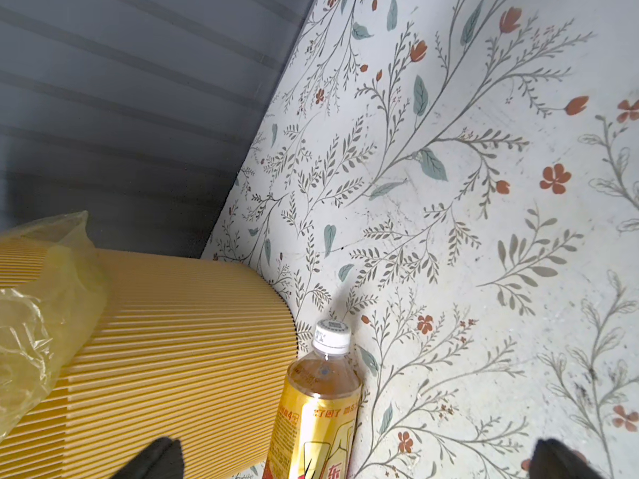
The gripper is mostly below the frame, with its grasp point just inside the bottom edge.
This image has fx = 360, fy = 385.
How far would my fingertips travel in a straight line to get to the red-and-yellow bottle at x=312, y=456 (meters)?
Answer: 0.213 m.
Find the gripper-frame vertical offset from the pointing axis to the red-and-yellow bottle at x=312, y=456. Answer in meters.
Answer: 0.172 m down.
